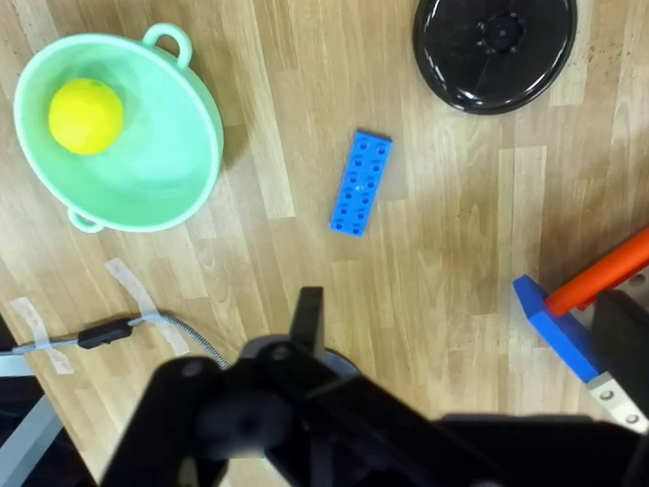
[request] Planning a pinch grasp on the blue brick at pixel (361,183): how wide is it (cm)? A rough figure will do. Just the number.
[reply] 3
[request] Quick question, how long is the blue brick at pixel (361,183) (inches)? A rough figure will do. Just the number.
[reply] 4
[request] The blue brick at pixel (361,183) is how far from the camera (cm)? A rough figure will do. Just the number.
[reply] 44
